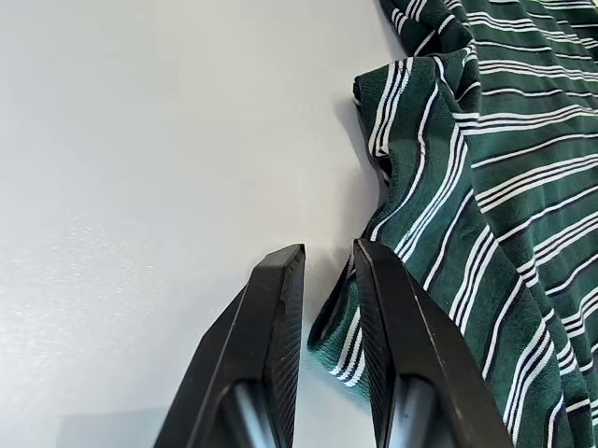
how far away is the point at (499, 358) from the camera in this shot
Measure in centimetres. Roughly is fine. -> roughly 14cm
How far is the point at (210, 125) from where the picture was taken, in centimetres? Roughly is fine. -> roughly 12cm
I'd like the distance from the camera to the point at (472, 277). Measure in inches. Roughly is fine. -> roughly 5in
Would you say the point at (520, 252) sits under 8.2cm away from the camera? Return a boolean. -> false
